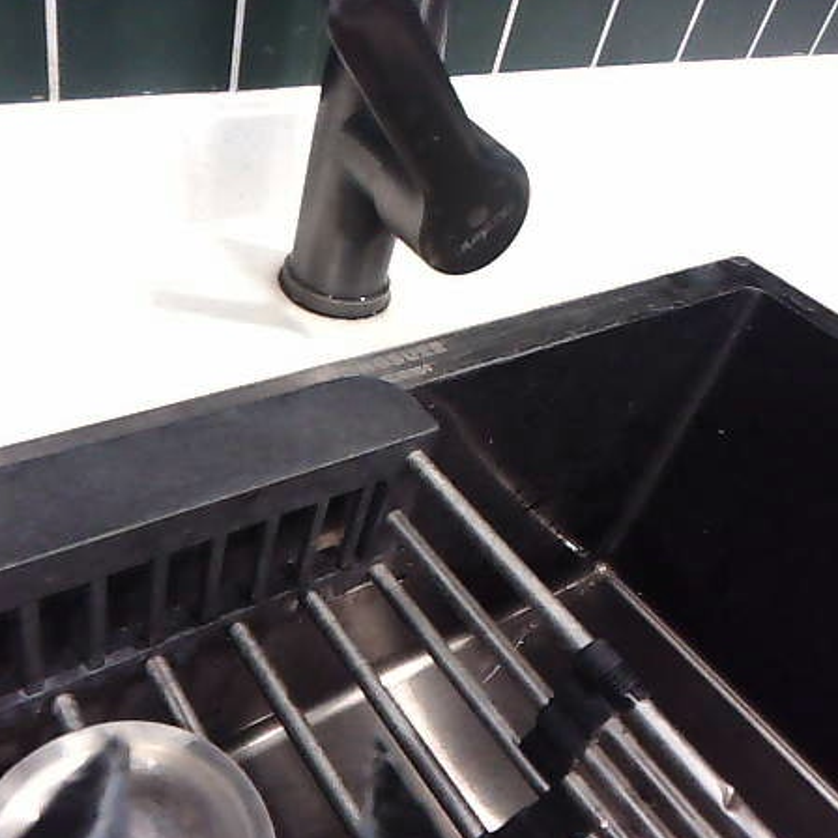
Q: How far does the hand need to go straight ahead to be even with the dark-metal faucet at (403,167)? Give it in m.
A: 0.211 m
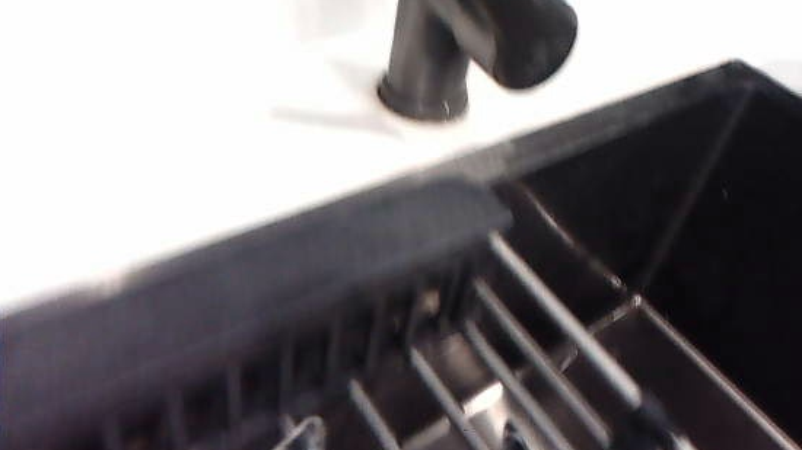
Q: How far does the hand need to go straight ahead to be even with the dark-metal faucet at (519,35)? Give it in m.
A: 0.180 m
